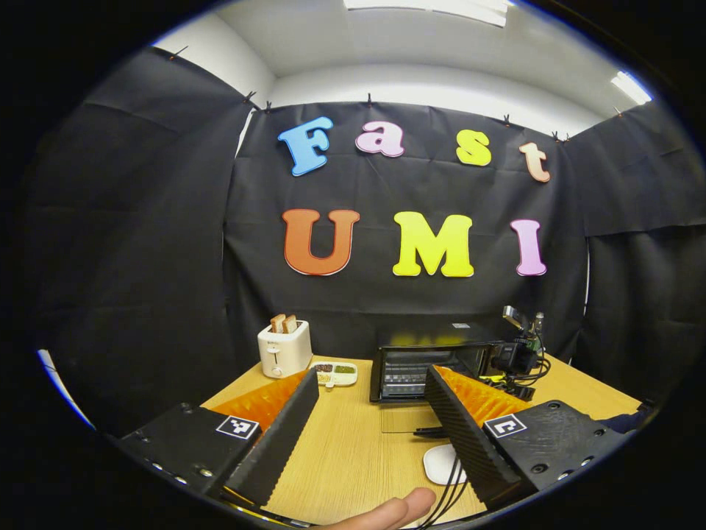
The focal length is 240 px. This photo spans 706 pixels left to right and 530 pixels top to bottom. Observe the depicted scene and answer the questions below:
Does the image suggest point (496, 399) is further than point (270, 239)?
No

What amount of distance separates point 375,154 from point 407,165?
154 mm

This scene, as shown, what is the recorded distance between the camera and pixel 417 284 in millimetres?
880

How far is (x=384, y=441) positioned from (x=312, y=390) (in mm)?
362

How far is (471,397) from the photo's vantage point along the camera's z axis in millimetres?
88

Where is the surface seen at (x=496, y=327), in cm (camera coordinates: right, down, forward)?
(58.7, 29.5, 80.5)

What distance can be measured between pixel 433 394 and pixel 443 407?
0.020 metres

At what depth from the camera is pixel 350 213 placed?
918mm

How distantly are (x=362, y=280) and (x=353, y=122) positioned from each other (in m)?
0.861

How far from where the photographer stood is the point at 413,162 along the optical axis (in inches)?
36.28

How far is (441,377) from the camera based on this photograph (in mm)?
116

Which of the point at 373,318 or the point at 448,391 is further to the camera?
the point at 373,318

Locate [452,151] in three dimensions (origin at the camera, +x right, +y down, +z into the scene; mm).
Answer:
(454, -614, 914)

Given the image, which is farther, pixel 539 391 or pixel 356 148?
pixel 356 148

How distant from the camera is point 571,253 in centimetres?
72.1

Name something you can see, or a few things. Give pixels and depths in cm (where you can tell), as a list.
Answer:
- oven (421, 364)
- small snack dish (334, 373): 60.4 cm
- table (348, 449)
- white toaster (283, 347): 56.6 cm
- white plate (441, 464)

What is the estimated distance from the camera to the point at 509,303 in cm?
80.9

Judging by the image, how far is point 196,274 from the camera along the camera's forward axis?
72.1 centimetres
